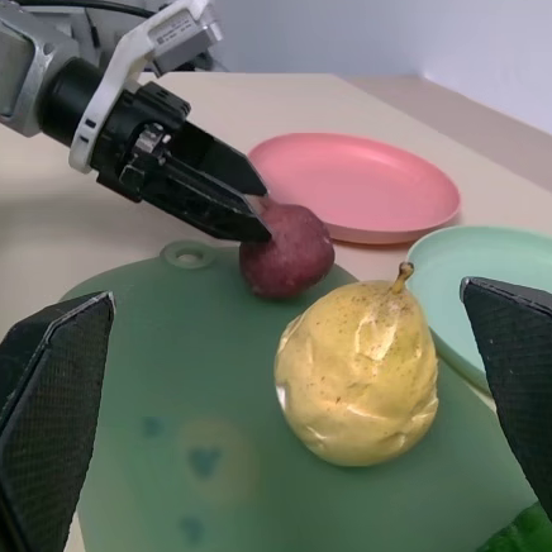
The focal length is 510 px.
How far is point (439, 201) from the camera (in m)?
0.45
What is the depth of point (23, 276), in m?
0.32
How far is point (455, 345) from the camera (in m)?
0.30
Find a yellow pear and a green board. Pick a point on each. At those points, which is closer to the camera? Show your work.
Yellow pear: pixel (356, 357), depth: about 19.4 cm
Green board: pixel (204, 489), depth: about 21.7 cm
Depths: 19.4 < 21.7
Answer: yellow pear
